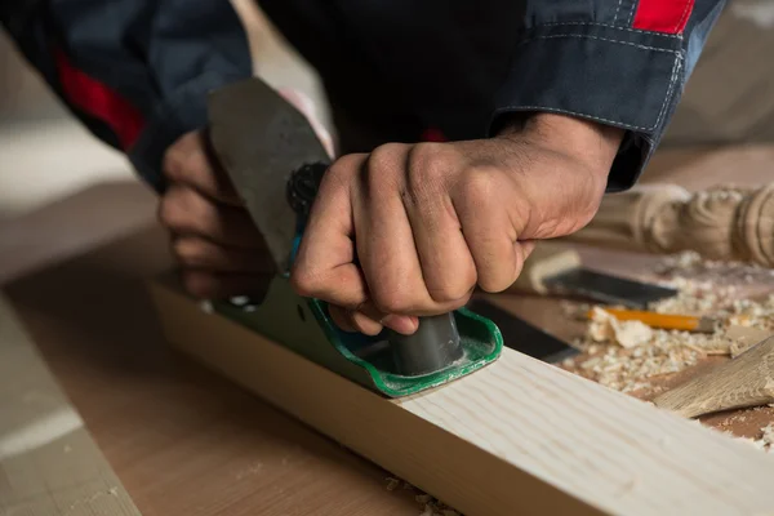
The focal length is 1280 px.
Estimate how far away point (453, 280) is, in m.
0.63
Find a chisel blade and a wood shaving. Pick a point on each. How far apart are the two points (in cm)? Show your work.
Chisel blade: pixel (608, 288), depth ≈ 84.7 cm
Wood shaving: pixel (617, 329), depth ≈ 77.1 cm
Offset in the image plane ≈ 2.4 cm
Depth offset = 84.7 − 77.1 = 7.6 cm
Total distance = √(offset in the image plane² + depth offset²) = √(2.4² + 7.6²) = 8.0 cm
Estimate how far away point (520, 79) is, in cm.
68.8
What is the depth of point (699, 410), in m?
0.68
